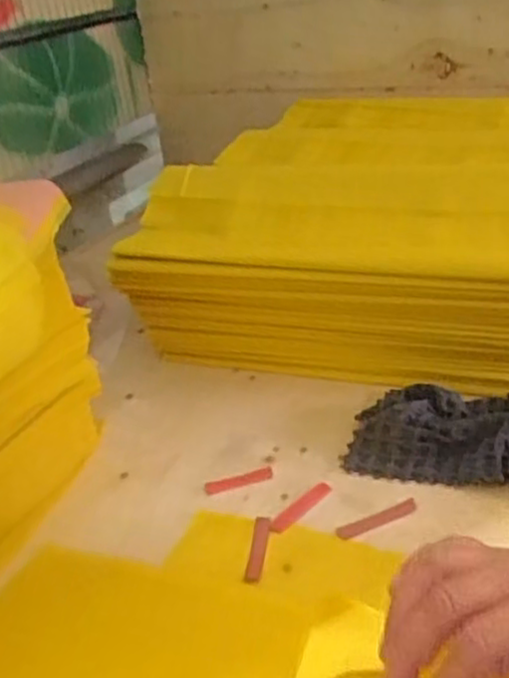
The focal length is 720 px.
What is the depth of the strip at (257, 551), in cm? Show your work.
Endpoints: (264, 517), (251, 584)
Physical size ≈ 4.3 cm
Apparent size = √((264 − 251)² + (584 − 517)²) = 68 px
Depth = focal length × physical size / apparent size = 720 × 4.3 / 68 = 45.5 cm
